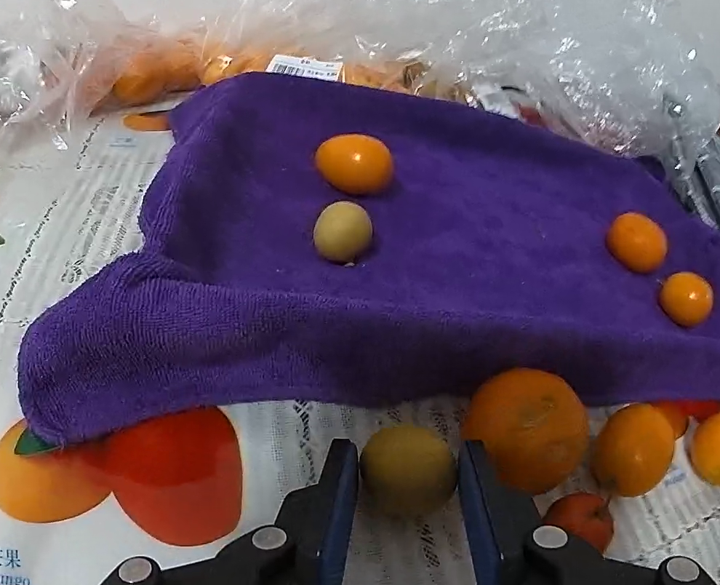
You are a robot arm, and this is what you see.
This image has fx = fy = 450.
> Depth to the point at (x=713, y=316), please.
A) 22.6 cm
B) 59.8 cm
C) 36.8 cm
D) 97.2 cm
A
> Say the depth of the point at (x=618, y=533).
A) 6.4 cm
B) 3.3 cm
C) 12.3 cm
C
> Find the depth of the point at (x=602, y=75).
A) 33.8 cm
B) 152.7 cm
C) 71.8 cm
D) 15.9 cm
A
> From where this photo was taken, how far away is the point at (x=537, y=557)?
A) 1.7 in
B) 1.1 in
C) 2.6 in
C
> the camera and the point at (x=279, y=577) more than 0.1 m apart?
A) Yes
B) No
B
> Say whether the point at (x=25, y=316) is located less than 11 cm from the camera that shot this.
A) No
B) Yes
A
